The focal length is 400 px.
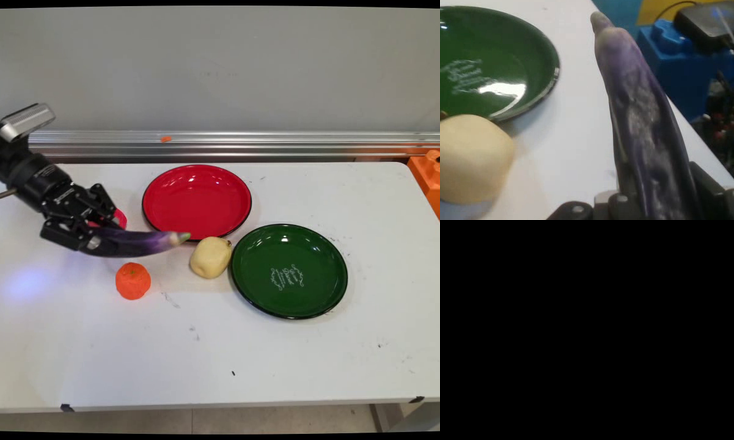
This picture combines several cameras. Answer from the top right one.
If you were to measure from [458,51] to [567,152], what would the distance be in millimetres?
205

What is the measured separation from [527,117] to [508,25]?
151 millimetres

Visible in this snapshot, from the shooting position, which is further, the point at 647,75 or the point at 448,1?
the point at 448,1

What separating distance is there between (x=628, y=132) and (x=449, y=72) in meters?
0.352

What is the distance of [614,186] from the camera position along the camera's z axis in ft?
1.291

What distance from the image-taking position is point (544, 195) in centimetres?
37.2

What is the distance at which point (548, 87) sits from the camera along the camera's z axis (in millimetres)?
438

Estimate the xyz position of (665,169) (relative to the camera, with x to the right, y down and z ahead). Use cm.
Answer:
(3.3, 2.5, 16.8)

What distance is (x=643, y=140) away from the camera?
175 mm

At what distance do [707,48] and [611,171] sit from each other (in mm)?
727

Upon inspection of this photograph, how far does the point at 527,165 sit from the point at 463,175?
8.7 centimetres

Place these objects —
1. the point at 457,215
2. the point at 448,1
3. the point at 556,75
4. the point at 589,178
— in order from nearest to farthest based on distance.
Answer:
the point at 457,215 < the point at 589,178 < the point at 556,75 < the point at 448,1

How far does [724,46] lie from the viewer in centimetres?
105.0

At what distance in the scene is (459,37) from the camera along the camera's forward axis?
1.704 feet

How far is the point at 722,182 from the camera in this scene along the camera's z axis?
42.2 cm

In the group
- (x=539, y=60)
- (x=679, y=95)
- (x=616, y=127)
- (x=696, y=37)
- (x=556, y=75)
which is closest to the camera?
(x=616, y=127)

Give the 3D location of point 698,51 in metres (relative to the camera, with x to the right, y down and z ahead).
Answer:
(0.295, -0.156, 1.064)

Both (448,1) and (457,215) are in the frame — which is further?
(448,1)

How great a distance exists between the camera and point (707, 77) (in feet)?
3.657

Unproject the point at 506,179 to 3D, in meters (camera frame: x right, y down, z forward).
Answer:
(-0.076, 0.067, 0.378)

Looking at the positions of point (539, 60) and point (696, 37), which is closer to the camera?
point (539, 60)

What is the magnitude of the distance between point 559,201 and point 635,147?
215mm

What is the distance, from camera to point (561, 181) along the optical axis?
388 mm
